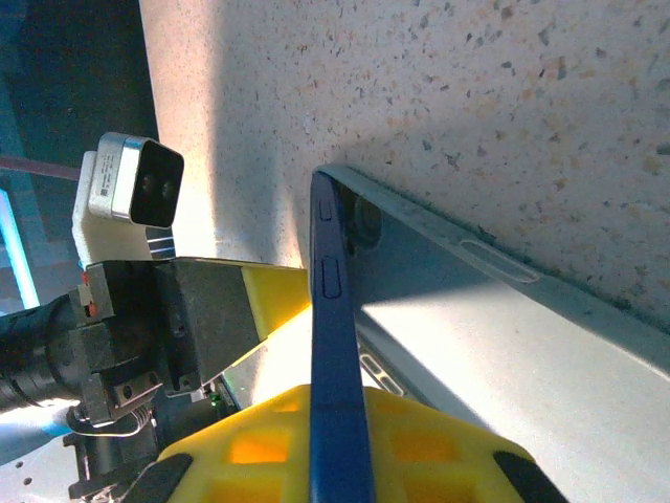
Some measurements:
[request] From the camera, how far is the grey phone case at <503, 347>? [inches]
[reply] 4.4
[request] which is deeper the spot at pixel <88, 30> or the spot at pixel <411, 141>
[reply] spot at pixel <88, 30>
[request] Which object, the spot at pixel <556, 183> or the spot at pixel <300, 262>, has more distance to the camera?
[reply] spot at pixel <300, 262>
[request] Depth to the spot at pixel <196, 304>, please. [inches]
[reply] 7.4
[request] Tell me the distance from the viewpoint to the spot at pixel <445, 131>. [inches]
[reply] 4.7
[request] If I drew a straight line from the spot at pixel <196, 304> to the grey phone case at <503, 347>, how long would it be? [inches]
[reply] 5.2
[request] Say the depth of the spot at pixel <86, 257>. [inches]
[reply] 7.3
